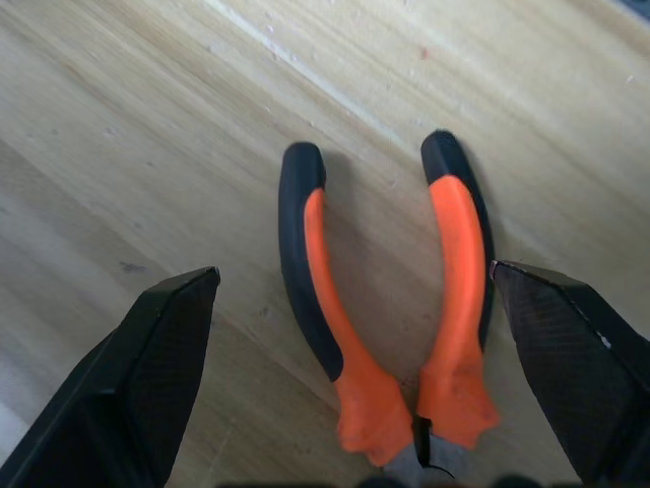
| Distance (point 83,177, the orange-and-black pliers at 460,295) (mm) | 126 |
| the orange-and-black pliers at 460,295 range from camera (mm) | 120 |
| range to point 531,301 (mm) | 85 |
